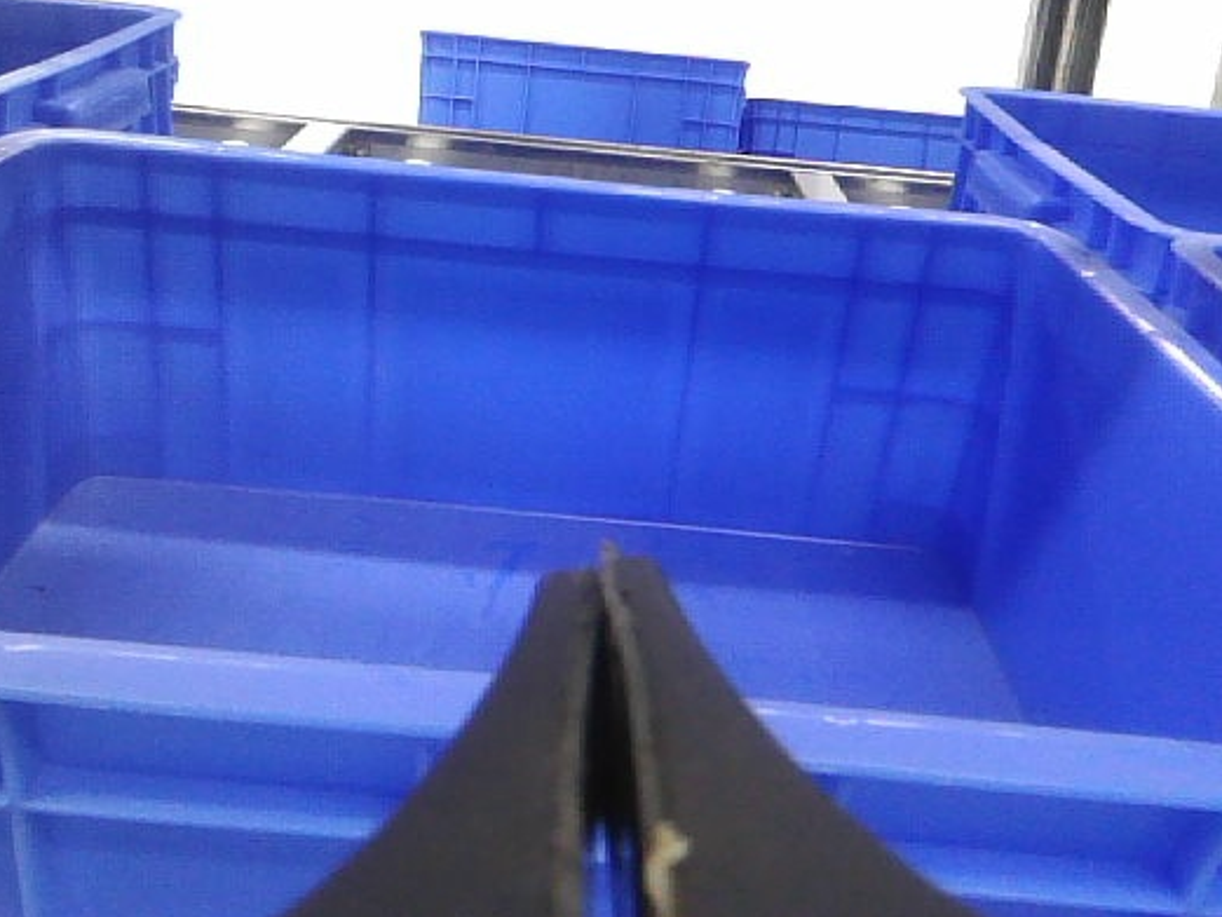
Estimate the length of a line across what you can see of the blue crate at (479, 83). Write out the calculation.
Physical size ≈ 42.1 cm
Edges: (424, 77), (741, 107)
Size in the image = sqrt((741 - 424)^2 + (107 - 77)^2) = 318 px
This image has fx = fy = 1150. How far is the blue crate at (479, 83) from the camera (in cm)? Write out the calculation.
Distance = focal length * physical size / size in the image = 1150 * 42.1 / 318 = 152.2 cm
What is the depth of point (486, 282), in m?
0.489
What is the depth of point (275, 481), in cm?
52.7
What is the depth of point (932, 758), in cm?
18.8
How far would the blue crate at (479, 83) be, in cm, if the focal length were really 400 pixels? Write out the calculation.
Distance = focal length * physical size / size in the image = 400 * 42.1 / 318 = 53.0 cm
